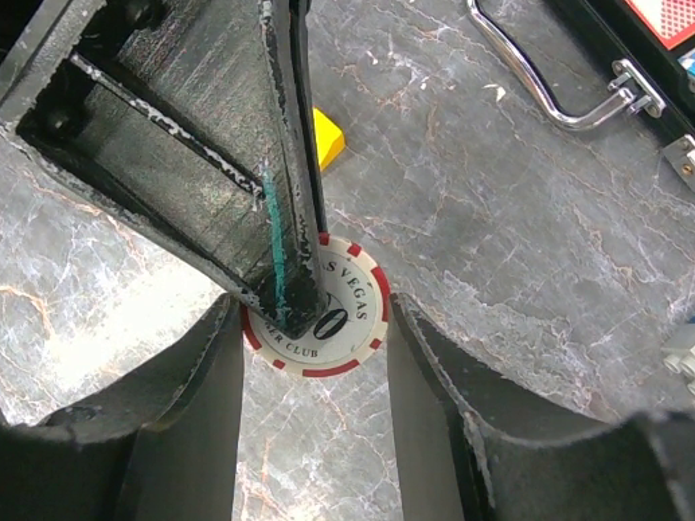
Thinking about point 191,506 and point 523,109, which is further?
point 523,109

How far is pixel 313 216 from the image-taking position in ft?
0.442

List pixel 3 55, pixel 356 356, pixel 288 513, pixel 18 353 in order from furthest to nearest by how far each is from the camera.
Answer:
pixel 18 353, pixel 288 513, pixel 356 356, pixel 3 55

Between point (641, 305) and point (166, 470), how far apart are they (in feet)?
0.968

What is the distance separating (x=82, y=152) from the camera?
0.127 meters

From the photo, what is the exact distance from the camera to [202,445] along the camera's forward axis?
0.083 meters

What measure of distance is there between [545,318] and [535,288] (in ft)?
0.054

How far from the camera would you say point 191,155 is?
127 mm

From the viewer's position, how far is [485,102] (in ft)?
1.059

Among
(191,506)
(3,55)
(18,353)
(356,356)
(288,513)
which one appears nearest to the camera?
(191,506)

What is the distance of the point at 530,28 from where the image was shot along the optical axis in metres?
0.325

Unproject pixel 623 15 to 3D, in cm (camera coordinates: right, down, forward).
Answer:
(13.4, -12.0, 28.3)

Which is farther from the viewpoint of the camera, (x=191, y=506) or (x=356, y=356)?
(x=356, y=356)

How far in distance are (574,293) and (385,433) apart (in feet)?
0.402

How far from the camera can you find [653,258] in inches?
12.07

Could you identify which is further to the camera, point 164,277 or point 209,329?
point 164,277

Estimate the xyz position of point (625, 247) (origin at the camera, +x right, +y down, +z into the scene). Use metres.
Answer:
(0.145, -0.007, 0.308)

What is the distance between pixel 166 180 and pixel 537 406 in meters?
0.091

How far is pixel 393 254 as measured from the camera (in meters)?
0.316

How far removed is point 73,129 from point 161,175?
0.022m

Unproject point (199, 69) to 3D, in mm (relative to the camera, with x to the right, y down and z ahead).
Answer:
(-32, -41, 123)

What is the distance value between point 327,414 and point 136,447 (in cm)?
26.1

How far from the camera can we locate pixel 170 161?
5.02 inches
